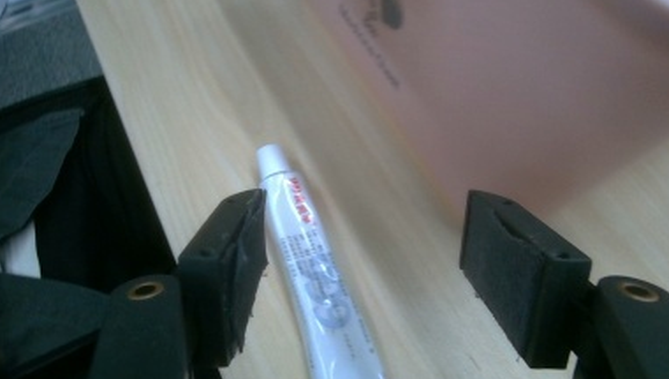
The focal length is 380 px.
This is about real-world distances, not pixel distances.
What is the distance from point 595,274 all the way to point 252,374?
158mm

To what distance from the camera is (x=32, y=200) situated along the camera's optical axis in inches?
10.69

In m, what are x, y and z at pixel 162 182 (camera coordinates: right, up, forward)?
(-0.084, 0.003, 0.185)

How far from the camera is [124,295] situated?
2.52 inches

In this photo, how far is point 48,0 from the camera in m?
0.904

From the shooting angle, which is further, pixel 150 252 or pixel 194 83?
pixel 150 252

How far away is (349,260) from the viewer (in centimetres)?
17.3

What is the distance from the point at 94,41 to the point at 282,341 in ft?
0.647

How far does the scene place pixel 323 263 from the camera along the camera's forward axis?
0.155 m

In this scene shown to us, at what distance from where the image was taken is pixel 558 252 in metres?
0.070

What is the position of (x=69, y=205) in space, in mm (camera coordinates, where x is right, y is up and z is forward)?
(-198, -12, 280)

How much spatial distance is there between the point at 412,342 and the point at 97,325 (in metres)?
0.214

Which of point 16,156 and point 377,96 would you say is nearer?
point 377,96

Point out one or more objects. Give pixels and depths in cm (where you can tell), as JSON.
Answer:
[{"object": "tube", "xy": [312, 277], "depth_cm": 15.3}, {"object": "box wall", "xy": [520, 85]}]

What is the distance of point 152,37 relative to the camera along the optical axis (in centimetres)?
21.9

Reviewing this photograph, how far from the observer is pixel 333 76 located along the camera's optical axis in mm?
212

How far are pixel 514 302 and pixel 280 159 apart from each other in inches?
4.70

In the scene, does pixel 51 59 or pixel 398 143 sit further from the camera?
pixel 51 59
